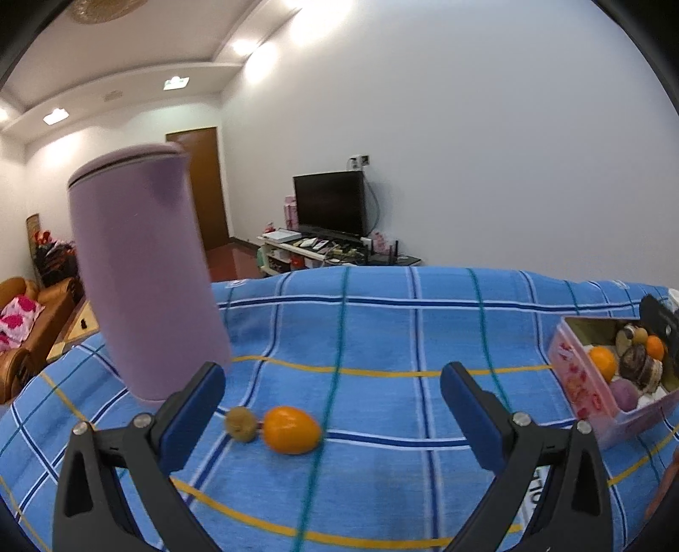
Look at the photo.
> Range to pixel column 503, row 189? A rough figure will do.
around 1.0 metres
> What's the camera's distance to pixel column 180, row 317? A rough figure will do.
around 0.2 metres
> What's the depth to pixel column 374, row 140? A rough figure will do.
around 1.5 metres
